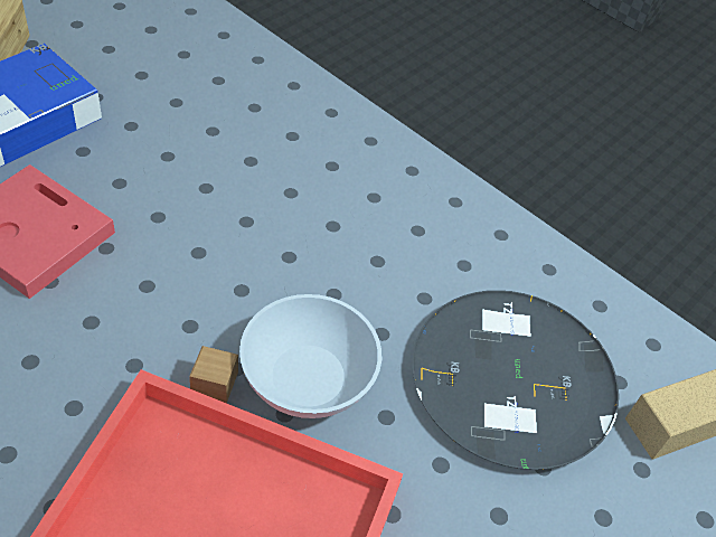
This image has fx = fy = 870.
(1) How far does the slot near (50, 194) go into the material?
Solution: 14 mm
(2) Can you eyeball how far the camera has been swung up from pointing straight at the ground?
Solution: 40 deg
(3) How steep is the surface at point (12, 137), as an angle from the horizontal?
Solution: 90 deg
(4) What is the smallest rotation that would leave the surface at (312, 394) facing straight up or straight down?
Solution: 0 deg
